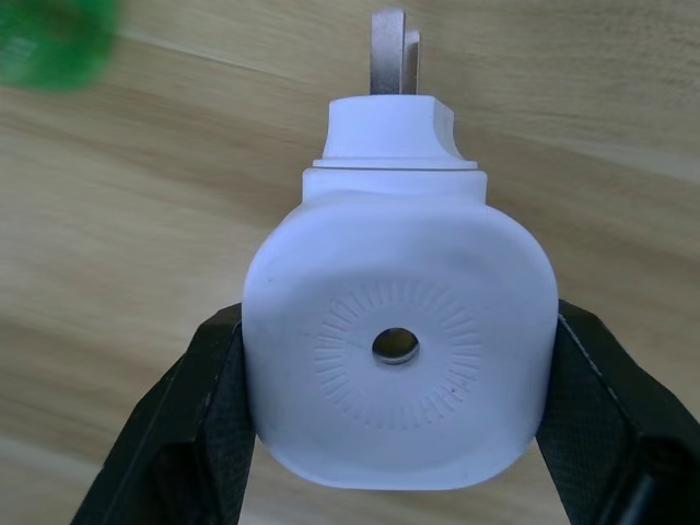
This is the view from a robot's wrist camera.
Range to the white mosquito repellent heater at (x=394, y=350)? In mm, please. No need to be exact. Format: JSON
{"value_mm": 82}
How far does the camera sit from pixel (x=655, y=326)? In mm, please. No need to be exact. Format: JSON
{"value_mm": 113}
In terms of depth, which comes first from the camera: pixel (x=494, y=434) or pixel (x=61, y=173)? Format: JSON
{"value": "pixel (x=494, y=434)"}
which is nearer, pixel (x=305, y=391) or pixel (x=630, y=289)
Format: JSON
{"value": "pixel (x=305, y=391)"}
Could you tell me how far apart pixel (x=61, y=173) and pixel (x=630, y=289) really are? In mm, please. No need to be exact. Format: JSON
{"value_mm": 166}
